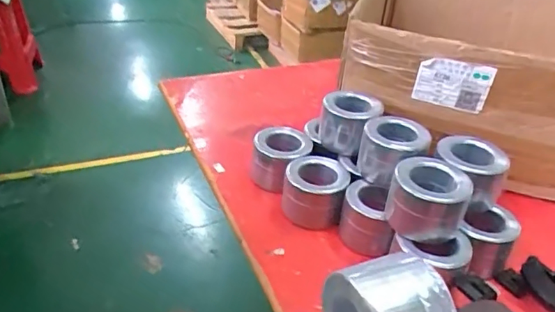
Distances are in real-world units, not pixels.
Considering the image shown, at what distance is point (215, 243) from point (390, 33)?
3.770 ft

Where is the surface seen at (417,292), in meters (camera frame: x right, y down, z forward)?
(0.078, 0.076, 0.276)

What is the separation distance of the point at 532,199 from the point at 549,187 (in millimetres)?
26

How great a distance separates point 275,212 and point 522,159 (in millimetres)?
314

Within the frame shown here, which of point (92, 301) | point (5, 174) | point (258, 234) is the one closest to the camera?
point (258, 234)

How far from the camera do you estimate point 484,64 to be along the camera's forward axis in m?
0.569

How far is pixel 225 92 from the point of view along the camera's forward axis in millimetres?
808

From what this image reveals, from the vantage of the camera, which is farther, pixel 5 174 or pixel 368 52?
pixel 5 174

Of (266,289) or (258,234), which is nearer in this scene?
(266,289)

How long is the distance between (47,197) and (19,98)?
622 millimetres

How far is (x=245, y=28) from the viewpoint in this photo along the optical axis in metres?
2.770

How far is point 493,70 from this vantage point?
1.870 feet

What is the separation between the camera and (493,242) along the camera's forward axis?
0.486m

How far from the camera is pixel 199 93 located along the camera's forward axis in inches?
31.25

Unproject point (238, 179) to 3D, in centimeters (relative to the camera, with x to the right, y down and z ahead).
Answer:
(-4.8, 2.9, 61.7)

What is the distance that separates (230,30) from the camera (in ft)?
9.380

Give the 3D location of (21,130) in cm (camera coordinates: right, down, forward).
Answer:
(-104.1, -10.3, 202.7)

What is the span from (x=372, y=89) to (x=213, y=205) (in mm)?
1171

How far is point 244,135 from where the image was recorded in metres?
0.697

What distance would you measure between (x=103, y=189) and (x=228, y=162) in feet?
4.321

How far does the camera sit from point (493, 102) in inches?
23.05

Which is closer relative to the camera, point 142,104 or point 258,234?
point 258,234

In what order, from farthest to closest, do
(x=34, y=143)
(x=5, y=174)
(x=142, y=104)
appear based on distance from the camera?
(x=142, y=104) > (x=34, y=143) > (x=5, y=174)
